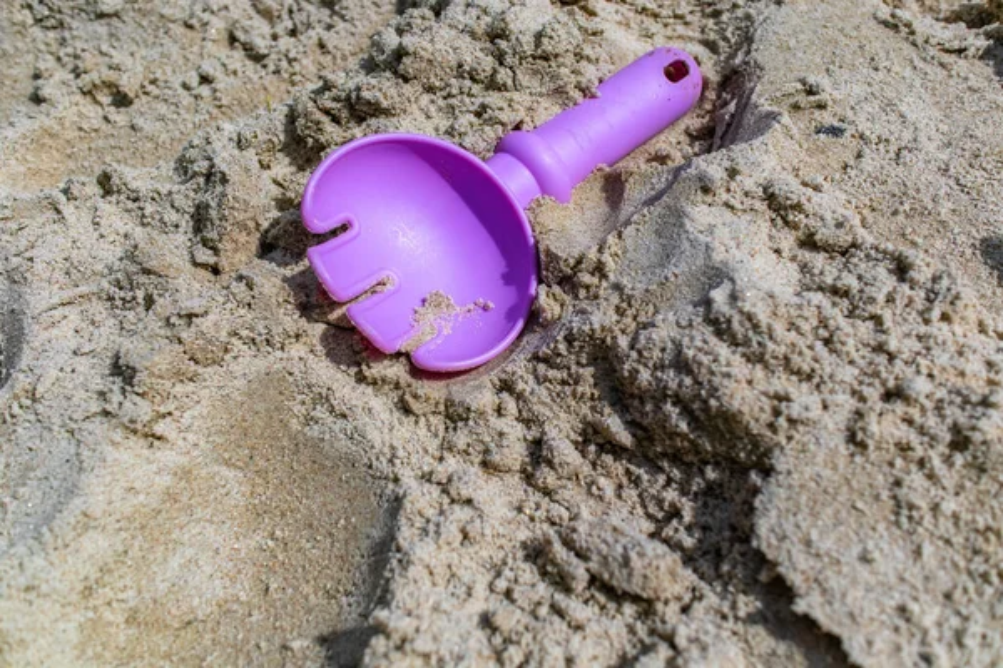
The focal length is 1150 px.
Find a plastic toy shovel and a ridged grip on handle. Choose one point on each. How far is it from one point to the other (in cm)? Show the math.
Plastic toy shovel: at (470, 216), depth ≈ 51.3 cm
Ridged grip on handle: at (600, 127), depth ≈ 52.2 cm
Offset in the image plane ≈ 7.2 cm
Depth offset = 52.2 − 51.3 = 0.9 cm
Distance = √(offset in the image plane² + depth offset²) = √(7.2² + 0.9²) = 7.3 cm
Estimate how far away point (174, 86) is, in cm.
59.9
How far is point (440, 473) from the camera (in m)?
0.447
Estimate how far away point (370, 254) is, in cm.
49.9
